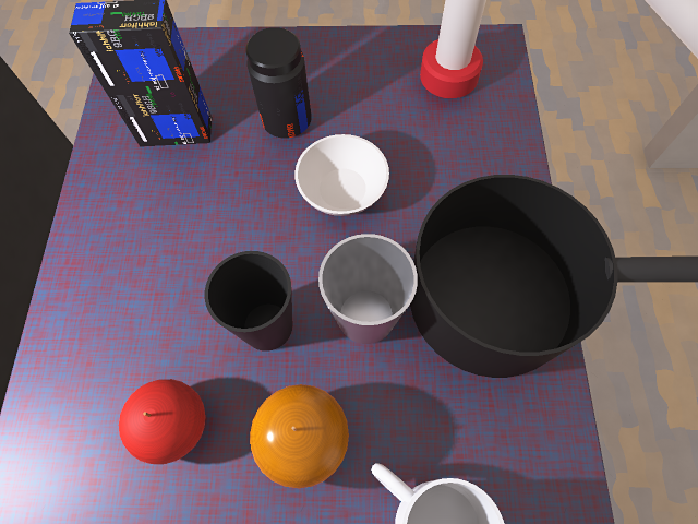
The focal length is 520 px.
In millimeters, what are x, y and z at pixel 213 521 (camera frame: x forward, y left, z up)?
(448, 118, -225)

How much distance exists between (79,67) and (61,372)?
5.085 ft

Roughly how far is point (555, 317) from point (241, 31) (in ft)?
1.748

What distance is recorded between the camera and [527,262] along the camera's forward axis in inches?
21.21

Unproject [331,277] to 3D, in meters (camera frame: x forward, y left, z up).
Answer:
(0.461, 0.016, -0.014)

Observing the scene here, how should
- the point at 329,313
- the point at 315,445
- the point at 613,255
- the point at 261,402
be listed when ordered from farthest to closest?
the point at 329,313
the point at 261,402
the point at 613,255
the point at 315,445

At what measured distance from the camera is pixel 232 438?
47.6cm

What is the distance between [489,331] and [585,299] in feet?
0.305

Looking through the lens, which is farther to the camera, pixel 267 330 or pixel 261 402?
pixel 261 402

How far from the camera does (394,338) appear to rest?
1.679 ft

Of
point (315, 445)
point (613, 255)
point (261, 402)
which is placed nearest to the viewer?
point (315, 445)

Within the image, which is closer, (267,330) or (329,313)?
(267,330)

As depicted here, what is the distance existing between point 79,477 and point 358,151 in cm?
42.3

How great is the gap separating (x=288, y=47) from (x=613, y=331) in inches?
45.15

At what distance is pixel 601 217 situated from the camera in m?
1.445

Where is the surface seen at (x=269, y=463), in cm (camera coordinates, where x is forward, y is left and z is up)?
(40.5, 6.2, -15.8)

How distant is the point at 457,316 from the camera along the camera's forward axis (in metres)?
0.516

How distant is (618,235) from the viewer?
4.665 feet

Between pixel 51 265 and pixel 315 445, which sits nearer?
pixel 315 445

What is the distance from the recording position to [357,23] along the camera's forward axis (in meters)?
1.771

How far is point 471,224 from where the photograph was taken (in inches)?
21.67

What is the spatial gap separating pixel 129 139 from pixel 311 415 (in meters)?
0.412

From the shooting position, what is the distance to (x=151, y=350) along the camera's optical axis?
20.11 inches
